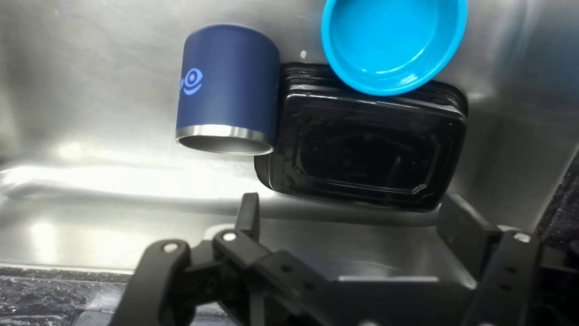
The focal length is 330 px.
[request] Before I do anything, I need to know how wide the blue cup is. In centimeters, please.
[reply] The blue cup: about 8.2 cm.
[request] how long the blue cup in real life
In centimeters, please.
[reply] Probably 12.1 cm.
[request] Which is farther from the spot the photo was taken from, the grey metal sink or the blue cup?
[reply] The grey metal sink sits farther back.
